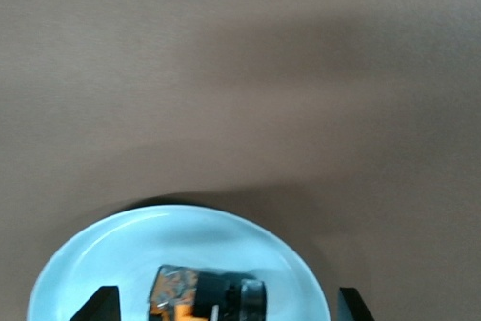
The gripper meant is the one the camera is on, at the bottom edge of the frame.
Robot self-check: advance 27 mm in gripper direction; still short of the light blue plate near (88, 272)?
Yes.

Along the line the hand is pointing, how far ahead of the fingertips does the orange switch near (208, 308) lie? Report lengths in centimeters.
Approx. 3.5 cm.

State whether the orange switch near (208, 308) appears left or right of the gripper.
Left.

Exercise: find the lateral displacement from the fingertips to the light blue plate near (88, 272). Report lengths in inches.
Left 3.6 in.

